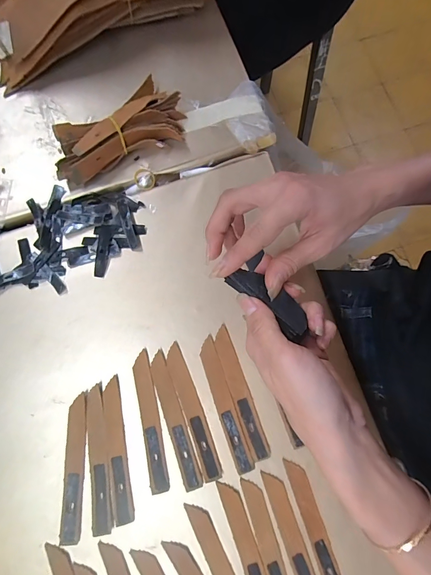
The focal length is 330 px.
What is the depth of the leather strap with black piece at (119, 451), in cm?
30.5
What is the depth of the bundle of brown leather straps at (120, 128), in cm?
34.7
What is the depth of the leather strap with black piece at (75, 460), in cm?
30.1
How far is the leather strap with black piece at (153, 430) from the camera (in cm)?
31.0
